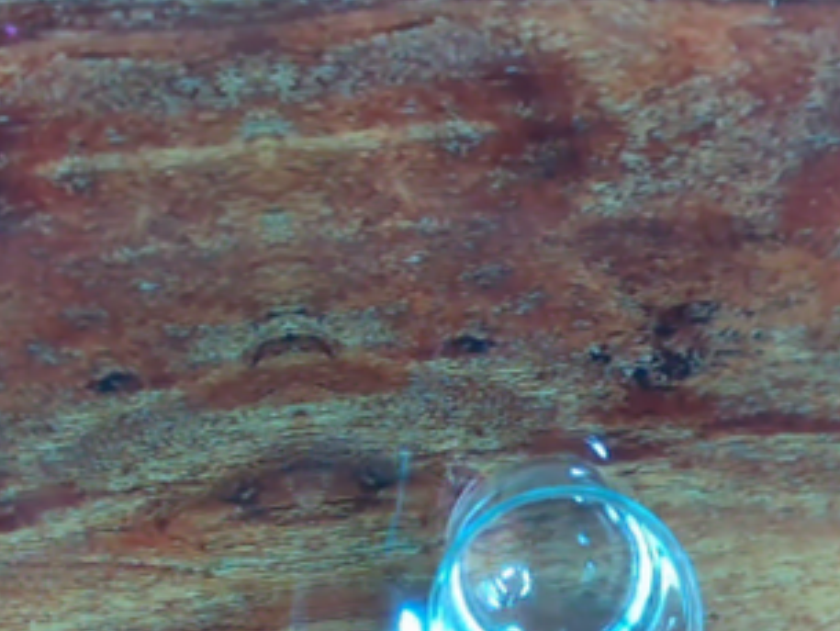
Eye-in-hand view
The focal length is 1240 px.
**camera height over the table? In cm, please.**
roughly 53.1cm

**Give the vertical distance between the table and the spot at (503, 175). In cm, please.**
roughly 0.0cm

